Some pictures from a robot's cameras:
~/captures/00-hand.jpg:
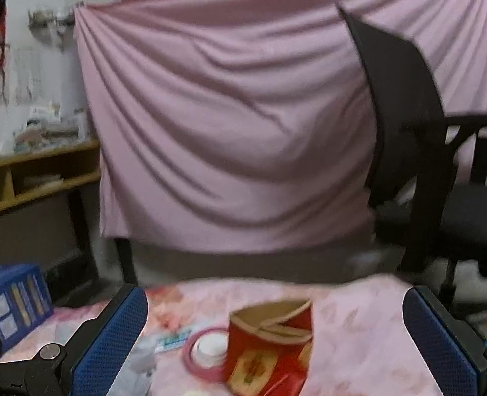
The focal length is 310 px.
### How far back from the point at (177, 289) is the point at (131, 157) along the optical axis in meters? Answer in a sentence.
The point at (131, 157) sits deeper in the scene than the point at (177, 289), by 0.795 meters.

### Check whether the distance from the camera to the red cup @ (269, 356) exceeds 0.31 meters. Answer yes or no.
no

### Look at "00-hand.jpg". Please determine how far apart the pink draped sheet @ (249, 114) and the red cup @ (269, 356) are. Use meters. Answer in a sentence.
The red cup @ (269, 356) lies at a distance from the pink draped sheet @ (249, 114) of about 0.903 meters.

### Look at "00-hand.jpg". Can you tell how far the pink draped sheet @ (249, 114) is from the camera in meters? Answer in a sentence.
By my estimate, the pink draped sheet @ (249, 114) is 1.015 meters from the camera.

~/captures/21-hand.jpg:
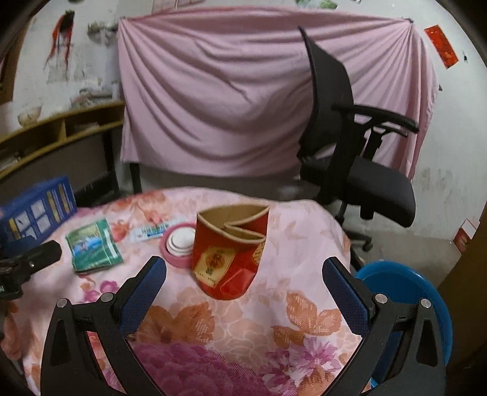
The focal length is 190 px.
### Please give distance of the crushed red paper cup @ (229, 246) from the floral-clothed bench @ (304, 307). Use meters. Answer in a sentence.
Going straight from the crushed red paper cup @ (229, 246) to the floral-clothed bench @ (304, 307) covers 0.088 meters.

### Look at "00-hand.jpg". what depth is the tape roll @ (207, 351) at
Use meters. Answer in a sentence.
The range from the camera to the tape roll @ (207, 351) is 0.244 meters.

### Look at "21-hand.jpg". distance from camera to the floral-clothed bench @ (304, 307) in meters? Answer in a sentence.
Along the camera's viewing axis, the floral-clothed bench @ (304, 307) is 0.142 meters out.

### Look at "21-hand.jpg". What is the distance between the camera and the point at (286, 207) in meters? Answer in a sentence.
The point at (286, 207) is at a depth of 0.263 meters.

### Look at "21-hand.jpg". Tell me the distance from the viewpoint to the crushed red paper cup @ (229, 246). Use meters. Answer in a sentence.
From where the picture was taken, the crushed red paper cup @ (229, 246) is about 0.155 meters away.

